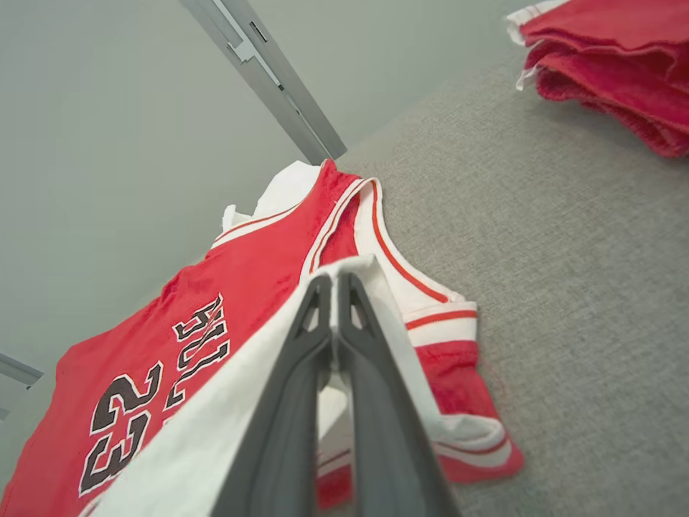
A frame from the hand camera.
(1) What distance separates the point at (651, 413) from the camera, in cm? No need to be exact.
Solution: 11 centimetres
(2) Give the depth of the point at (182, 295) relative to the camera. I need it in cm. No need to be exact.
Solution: 34 centimetres
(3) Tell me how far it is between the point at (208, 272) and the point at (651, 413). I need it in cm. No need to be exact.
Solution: 31 centimetres
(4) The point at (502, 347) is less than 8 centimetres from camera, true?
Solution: No
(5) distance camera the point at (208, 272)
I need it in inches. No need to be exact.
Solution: 13 inches
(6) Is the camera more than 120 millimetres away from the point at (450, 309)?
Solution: Yes
